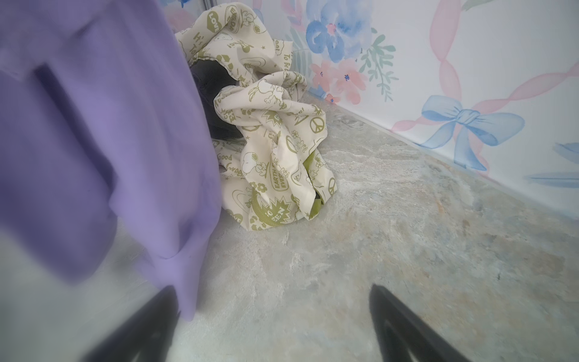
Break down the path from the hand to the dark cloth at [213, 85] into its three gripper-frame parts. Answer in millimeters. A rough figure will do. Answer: 97 millimeters left / 69 millimeters up / 304 millimeters forward.
